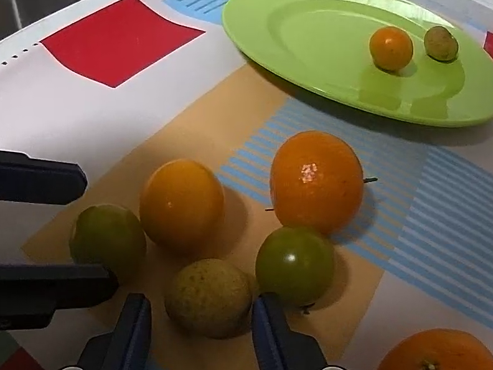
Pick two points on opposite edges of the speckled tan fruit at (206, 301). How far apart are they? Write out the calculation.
True size ≈ 2.4 cm
Opposite edges: (199, 334), (216, 259)
Size in pixels = √((216 - 199)² + (334 - 259)²) = 77 px
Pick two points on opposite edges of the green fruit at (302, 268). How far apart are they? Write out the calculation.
True size ≈ 2.6 cm
Opposite edges: (260, 247), (331, 283)
Size in pixels = √((331 - 260)² + (283 - 247)²) = 80 px
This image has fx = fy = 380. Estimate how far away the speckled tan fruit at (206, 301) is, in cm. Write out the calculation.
Depth = focal length · true size / size in pixels = 380 · 2.4 / 77 = 11.8 cm
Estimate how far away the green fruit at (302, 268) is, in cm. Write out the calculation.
Depth = focal length · true size / size in pixels = 380 · 2.6 / 80 = 12.3 cm
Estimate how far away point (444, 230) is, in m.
0.150
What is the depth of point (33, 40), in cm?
28.0
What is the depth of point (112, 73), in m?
0.232
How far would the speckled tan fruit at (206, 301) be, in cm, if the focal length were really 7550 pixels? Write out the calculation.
Depth = focal length · true size / size in pixels = 7550 · 2.4 / 77 = 235.3 cm
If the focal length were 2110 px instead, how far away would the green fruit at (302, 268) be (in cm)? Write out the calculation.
Depth = focal length · true size / size in pixels = 2110 · 2.6 / 80 = 68.6 cm
